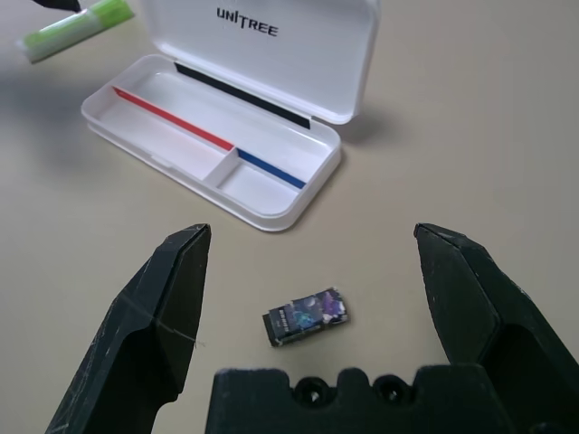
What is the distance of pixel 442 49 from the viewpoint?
0.299m

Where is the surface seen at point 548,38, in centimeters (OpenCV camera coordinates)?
(22.3, -14.9, 29.6)

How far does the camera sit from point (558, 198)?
0.214 m

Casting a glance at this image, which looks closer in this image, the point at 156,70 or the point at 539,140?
the point at 539,140

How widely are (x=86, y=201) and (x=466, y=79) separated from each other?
29.7 cm

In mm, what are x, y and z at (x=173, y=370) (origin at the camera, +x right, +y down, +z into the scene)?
(-27, 37, 85)

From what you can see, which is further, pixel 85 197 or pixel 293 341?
pixel 85 197

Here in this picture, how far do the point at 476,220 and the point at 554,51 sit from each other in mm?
188

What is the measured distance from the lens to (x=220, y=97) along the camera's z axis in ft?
0.946

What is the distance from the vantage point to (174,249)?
0.320 feet

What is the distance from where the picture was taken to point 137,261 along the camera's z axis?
8.42 inches

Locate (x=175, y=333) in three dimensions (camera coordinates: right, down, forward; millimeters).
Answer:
(-26, 29, 87)

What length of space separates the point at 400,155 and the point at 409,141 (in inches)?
0.60

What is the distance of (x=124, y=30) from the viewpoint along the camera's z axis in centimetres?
36.0

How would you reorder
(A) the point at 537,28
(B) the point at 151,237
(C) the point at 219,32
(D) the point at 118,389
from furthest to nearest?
(A) the point at 537,28, (C) the point at 219,32, (B) the point at 151,237, (D) the point at 118,389

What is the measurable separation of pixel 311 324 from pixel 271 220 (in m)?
0.068

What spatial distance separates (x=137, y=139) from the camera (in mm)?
270

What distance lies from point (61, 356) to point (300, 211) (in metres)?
0.156

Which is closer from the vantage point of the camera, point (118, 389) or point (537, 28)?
point (118, 389)

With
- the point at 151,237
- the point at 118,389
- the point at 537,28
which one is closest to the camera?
the point at 118,389

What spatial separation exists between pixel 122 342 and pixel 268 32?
8.77 inches

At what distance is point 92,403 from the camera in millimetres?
61

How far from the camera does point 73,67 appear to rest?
1.084 ft
